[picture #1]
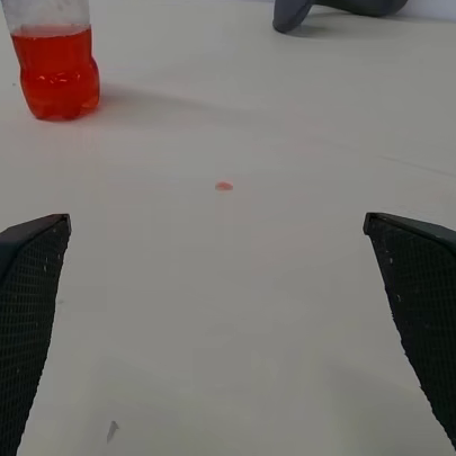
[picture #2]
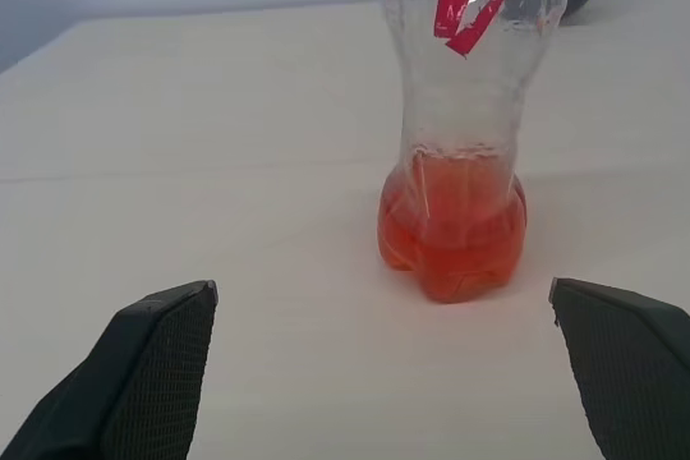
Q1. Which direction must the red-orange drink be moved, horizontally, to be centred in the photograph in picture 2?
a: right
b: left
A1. b: left

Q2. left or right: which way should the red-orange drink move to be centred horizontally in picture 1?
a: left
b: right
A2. b: right

